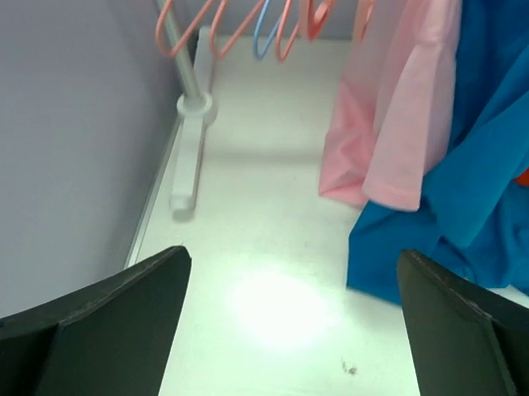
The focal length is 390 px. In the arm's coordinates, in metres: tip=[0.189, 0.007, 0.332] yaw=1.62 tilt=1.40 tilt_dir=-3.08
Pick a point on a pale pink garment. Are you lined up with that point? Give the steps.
Pale pink garment: pixel (387, 135)
Spot straight below the gripper: (308, 371)
Error right in the image ≈ 0.065 m
Error up in the image ≈ 0.137 m
Image right, in the arm's axes = (cos(yaw), sin(yaw)) = (cos(1.62), sin(1.62)) = (-0.049, 0.999)
Image up, in the arm's axes = (-sin(yaw), cos(yaw)) = (-0.999, -0.049)
Move = error right * image right + error up * image up = 0.065 * (-0.049, 0.999) + 0.137 * (-0.999, -0.049) = (-0.140, 0.058) m
Goal = tip + move = (0.189, 0.007) + (-0.140, 0.058) = (0.049, 0.065) m
Length of the move = sqrt((-0.140)^2 + 0.058^2) = 0.152 m
Lined up (within 0.02 m)? 0.152 >= 0.02, so no
